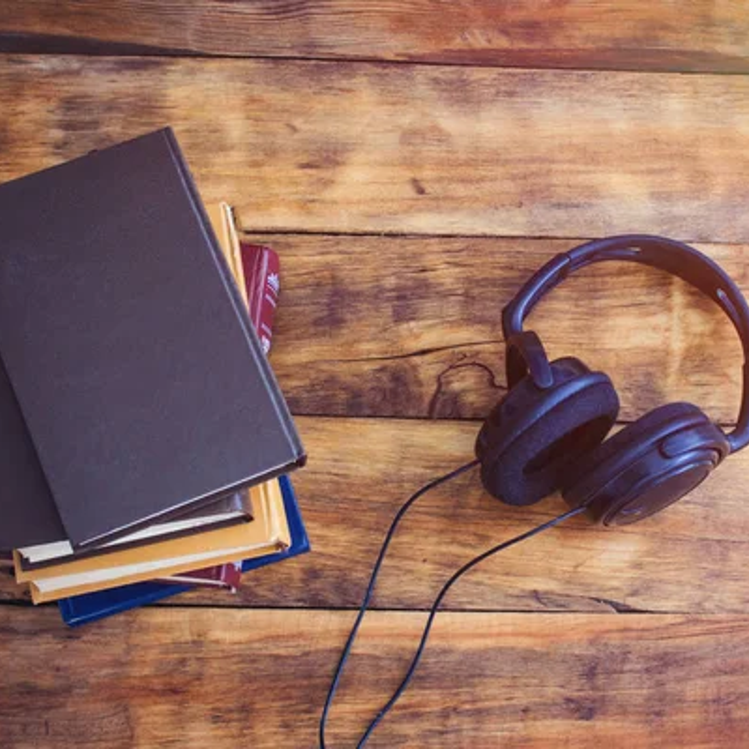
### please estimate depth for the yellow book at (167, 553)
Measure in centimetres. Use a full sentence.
Measured from the camera, the yellow book at (167, 553) is 74.5 centimetres away.

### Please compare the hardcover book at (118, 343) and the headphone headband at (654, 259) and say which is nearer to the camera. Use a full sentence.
Between the hardcover book at (118, 343) and the headphone headband at (654, 259), the one more in the foreground is the hardcover book.

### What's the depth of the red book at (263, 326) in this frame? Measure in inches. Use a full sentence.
From the viewpoint of this photo, the red book at (263, 326) is 33.3 inches away.

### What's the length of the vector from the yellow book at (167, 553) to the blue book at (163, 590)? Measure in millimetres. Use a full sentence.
The yellow book at (167, 553) and the blue book at (163, 590) are 91 millimetres apart.

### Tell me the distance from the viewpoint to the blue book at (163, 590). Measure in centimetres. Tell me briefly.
The blue book at (163, 590) sits 82.7 centimetres from the camera.

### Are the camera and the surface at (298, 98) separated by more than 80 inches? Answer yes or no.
No.

